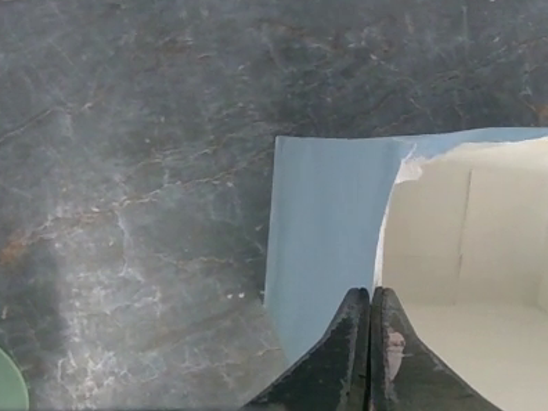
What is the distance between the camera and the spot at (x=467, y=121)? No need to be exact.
41cm
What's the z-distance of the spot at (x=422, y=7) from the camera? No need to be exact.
40cm
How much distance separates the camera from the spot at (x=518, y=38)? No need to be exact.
41cm
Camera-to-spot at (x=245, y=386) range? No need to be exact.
40cm
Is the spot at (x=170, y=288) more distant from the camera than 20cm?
yes
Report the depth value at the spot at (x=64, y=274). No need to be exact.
38cm
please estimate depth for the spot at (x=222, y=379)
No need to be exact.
40cm
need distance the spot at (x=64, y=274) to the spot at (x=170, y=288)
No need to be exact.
6cm
